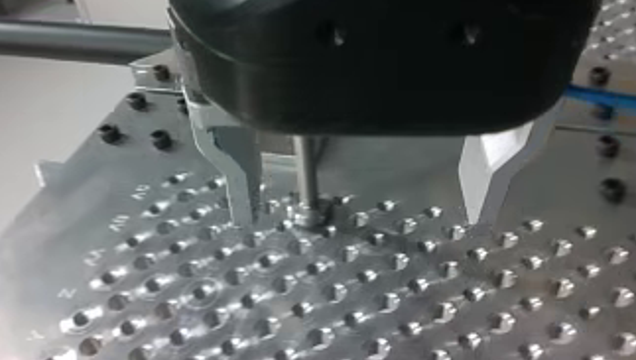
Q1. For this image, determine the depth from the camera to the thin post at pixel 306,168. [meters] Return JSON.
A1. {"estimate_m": 0.239}

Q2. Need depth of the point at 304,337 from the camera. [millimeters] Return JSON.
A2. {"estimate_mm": 214}

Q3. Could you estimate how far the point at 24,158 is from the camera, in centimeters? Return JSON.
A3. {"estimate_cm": 148.5}

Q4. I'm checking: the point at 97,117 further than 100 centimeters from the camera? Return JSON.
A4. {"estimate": true}

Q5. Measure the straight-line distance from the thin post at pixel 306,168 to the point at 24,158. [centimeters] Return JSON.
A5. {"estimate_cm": 144.1}

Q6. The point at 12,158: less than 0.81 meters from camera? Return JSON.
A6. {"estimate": false}

